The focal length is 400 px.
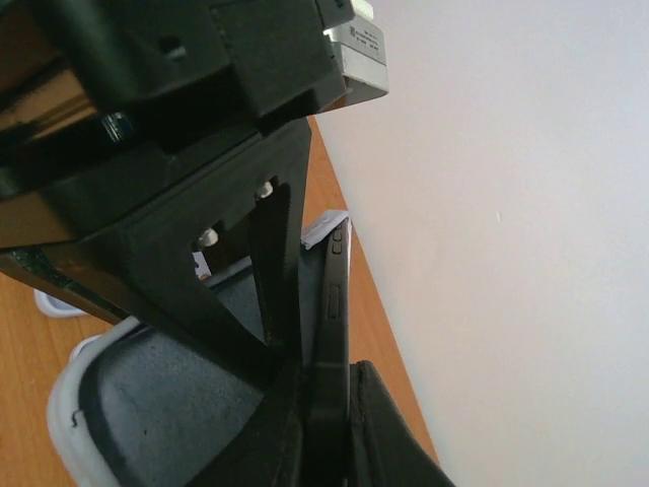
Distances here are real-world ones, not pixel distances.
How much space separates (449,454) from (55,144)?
23.73 inches

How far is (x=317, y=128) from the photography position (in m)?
0.618

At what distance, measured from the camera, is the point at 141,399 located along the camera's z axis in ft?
0.292

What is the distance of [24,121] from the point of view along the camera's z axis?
6.0 cm

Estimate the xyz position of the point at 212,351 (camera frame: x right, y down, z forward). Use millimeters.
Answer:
(-26, 25, 92)

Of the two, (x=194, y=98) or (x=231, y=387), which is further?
(x=231, y=387)

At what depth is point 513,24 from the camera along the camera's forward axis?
453 mm

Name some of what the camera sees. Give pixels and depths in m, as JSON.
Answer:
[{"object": "small label", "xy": [357, 46], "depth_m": 0.127}]

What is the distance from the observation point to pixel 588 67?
0.413m

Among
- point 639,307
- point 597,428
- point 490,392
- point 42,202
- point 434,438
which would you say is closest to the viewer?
point 42,202

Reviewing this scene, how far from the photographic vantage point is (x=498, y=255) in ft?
1.579

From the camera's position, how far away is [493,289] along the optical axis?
48.9cm

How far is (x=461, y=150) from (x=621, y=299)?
0.240m

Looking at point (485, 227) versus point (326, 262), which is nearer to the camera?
point (326, 262)

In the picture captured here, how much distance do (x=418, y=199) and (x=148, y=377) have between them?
485 mm

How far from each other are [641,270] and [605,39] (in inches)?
9.44

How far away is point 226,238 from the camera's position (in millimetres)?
126

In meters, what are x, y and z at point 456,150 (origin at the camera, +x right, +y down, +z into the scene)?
(0.168, -0.115, 0.502)
